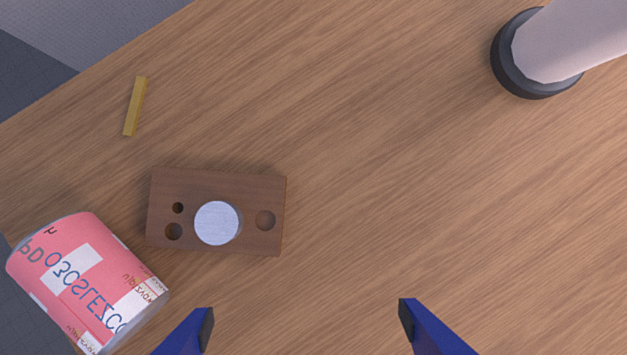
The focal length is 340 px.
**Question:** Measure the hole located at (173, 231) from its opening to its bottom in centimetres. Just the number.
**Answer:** 1

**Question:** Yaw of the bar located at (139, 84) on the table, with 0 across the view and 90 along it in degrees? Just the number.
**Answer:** 78

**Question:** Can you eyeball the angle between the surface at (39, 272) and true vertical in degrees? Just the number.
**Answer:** 88

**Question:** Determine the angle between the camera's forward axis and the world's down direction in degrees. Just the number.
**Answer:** 4

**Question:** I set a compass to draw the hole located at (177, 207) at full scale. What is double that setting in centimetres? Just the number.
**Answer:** 1

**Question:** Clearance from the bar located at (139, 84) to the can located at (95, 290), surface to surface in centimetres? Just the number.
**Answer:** 8

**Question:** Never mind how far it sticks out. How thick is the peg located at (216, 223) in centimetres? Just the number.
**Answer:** 4

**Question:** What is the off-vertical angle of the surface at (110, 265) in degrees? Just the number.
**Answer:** 33

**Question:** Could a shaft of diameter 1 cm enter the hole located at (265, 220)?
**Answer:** yes

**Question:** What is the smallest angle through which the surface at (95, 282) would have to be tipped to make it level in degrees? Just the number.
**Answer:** 32

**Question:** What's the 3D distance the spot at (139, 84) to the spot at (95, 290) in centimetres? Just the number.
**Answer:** 20

